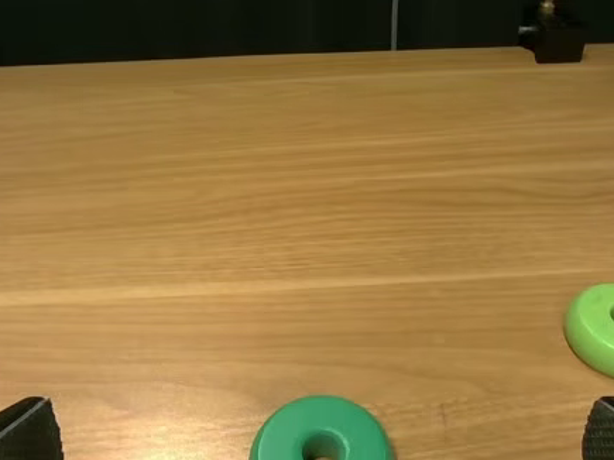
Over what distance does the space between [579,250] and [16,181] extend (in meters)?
0.39

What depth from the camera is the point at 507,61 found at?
0.56 meters

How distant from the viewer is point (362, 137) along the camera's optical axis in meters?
0.45

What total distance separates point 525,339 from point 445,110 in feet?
0.84

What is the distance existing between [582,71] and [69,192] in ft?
1.57

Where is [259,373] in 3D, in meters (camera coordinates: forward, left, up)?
(0.268, 0.023, -0.070)

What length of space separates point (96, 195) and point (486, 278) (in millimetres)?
268

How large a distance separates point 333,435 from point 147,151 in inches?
11.65

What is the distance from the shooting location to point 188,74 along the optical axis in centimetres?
55.7

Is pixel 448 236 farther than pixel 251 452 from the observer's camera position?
Yes

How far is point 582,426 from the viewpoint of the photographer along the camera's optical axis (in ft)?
0.78

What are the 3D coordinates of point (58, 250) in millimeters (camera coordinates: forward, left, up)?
(346, 155, -13)

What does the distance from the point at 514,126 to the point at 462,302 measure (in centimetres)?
21.4

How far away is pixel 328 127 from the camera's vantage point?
459mm

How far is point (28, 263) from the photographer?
1.105 ft

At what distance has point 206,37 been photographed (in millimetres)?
618

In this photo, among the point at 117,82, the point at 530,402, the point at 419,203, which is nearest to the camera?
the point at 530,402

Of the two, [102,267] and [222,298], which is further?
[102,267]

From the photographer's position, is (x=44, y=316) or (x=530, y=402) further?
(x=44, y=316)

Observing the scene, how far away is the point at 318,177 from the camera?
15.80 inches

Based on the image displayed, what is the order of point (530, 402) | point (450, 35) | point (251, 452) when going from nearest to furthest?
point (251, 452) < point (530, 402) < point (450, 35)

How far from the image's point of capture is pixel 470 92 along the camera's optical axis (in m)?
0.51

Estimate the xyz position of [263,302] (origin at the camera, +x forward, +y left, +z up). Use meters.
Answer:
(0.305, 0.024, -0.040)
